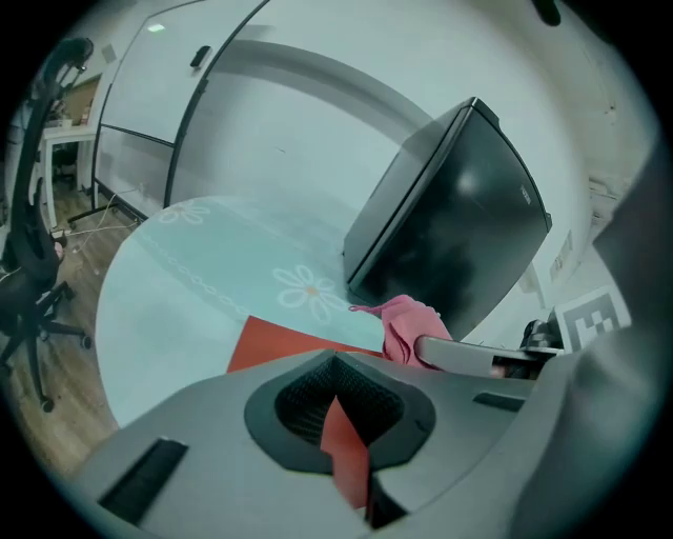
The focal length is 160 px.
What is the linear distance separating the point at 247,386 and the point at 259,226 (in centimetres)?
41.6

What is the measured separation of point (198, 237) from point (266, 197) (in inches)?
25.30

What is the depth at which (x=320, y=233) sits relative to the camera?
2.015ft

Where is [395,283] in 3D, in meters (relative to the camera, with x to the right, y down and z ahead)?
(0.113, 0.027, 0.292)

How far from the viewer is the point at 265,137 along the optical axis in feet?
2.067

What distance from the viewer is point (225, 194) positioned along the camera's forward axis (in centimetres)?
75.5

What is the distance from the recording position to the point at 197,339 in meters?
0.124

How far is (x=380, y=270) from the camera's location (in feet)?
0.929

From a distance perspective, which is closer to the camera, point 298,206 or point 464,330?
point 464,330

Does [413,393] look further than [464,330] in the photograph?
No

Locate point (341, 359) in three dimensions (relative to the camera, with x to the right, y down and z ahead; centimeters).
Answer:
(0.3, 5.7, 9.3)

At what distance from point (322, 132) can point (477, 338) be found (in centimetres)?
216.8

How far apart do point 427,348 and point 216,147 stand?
1.184 m

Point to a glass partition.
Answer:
[148,96]

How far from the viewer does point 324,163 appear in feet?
2.308

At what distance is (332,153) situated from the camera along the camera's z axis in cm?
67.9

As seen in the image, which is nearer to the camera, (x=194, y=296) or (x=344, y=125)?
(x=194, y=296)

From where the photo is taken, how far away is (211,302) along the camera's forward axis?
0.167m
